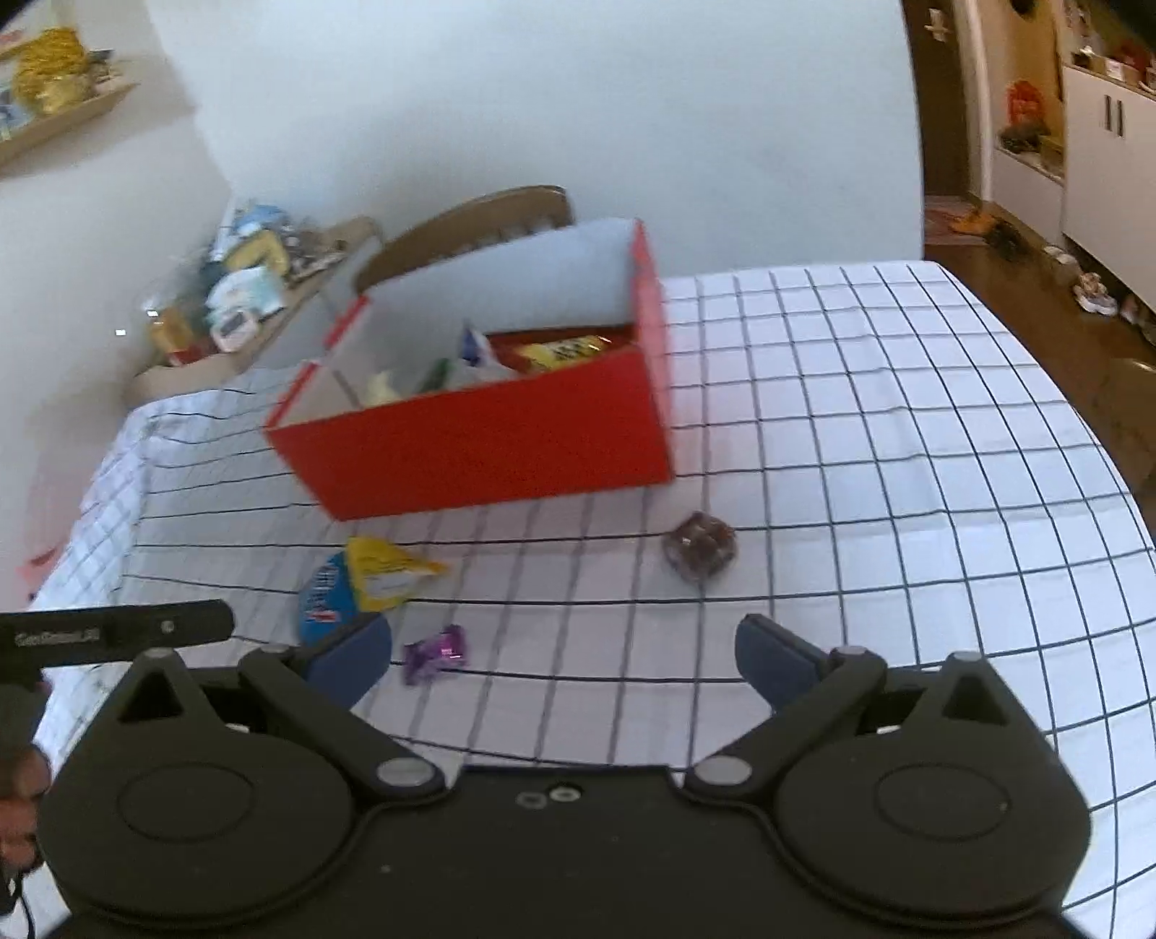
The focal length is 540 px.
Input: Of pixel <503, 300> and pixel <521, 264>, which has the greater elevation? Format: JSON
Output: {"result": "pixel <521, 264>"}
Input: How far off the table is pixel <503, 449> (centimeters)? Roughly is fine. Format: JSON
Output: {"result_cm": 5}
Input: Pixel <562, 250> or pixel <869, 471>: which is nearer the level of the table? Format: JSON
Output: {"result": "pixel <869, 471>"}
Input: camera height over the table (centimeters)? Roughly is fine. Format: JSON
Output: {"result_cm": 26}
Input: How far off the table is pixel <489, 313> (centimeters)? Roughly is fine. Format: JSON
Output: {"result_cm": 5}
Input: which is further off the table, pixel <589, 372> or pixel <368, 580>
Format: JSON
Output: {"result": "pixel <589, 372>"}
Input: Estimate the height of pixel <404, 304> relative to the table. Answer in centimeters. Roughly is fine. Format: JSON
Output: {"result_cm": 8}
